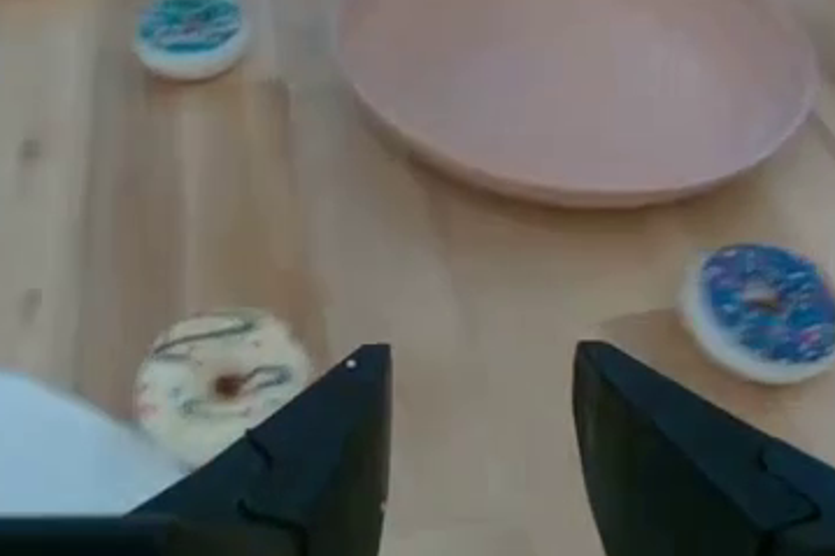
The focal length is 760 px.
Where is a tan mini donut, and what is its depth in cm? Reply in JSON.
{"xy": [224, 368], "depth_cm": 20.6}
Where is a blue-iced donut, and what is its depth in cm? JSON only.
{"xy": [764, 310], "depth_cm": 22.7}
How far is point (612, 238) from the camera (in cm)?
26.7
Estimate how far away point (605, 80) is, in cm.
32.0
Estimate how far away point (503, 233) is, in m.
0.266
